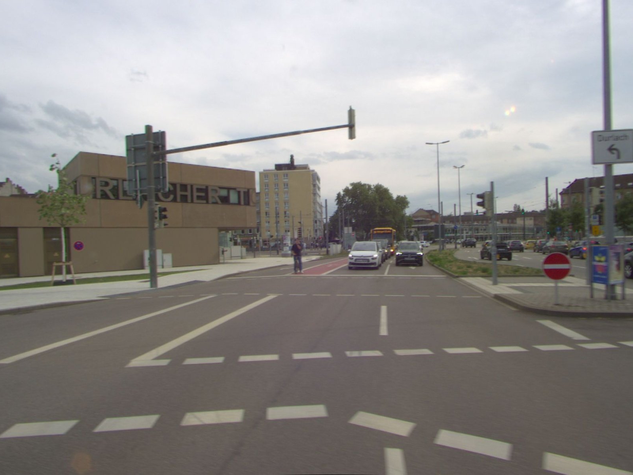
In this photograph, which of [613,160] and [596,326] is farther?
[613,160]

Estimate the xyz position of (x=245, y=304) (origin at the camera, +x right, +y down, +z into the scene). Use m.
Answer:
(-1.76, 1.61, 9.66)

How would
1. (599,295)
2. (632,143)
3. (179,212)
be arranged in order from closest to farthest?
(632,143) → (599,295) → (179,212)

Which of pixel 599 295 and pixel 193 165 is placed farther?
pixel 193 165

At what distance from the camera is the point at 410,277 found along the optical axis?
1748 cm

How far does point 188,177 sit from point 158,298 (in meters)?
20.0

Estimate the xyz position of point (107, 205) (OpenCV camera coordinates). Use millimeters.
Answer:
(-13909, -2048, 26286)

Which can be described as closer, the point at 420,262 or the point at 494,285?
the point at 494,285

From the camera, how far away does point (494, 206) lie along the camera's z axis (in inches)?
527

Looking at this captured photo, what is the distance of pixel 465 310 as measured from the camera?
8.64 meters

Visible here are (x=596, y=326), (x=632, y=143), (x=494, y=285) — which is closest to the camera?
(x=596, y=326)

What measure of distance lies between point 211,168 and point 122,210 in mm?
7387

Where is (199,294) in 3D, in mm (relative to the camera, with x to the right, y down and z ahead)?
(-3616, 1706, 12112)

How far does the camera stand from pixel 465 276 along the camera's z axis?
1644 cm

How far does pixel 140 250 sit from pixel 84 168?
615cm

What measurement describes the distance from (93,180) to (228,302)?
2075cm

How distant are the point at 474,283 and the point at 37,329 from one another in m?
13.1

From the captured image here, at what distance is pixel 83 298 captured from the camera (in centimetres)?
1203

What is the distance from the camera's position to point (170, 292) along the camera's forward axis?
13434 millimetres

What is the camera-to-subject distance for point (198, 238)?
99.5 feet

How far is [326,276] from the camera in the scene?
18.2 meters

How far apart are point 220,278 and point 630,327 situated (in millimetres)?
16254

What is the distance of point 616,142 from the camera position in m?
8.80
